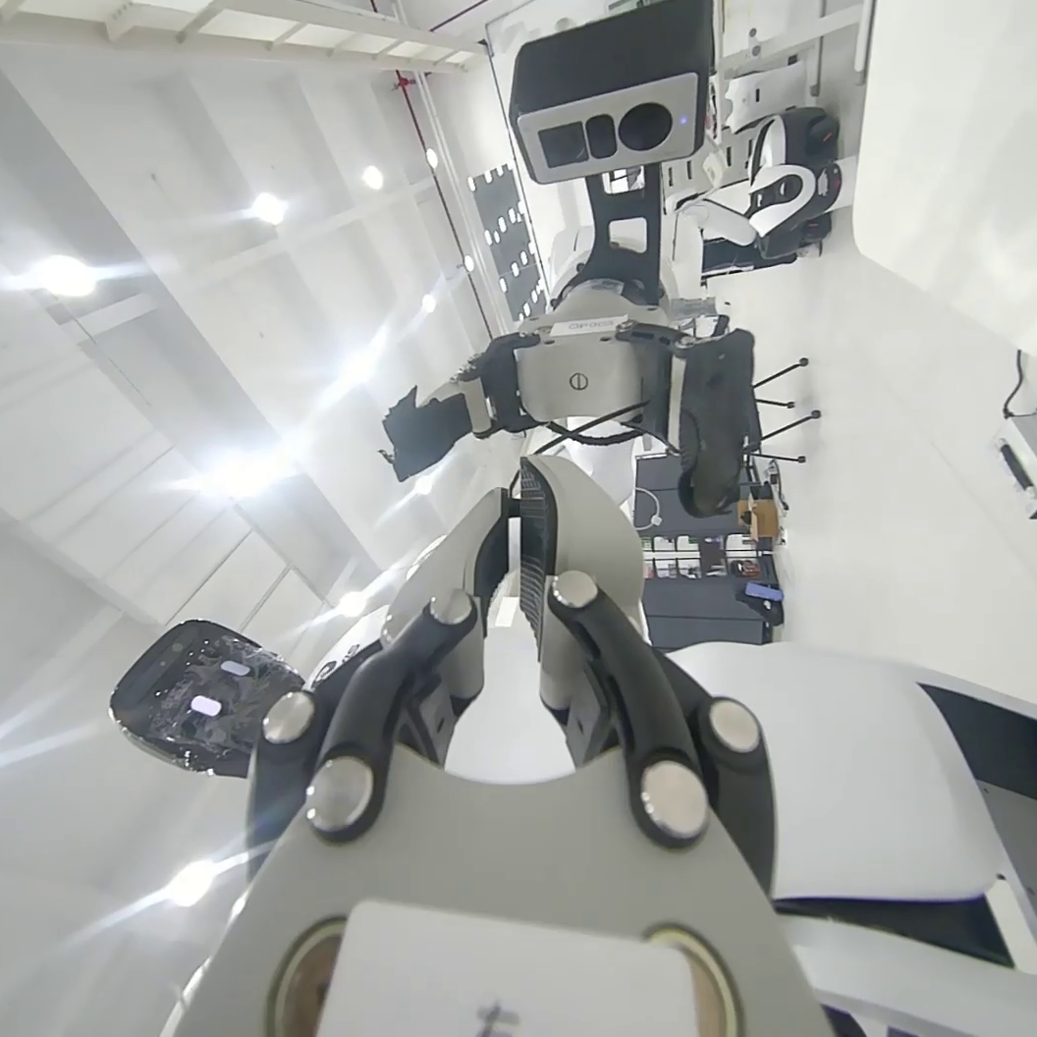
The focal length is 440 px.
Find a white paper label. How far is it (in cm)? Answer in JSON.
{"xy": [414, 970], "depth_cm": 4.6}
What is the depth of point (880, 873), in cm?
26.2
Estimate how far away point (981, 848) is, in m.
0.255
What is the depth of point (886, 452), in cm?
206.0
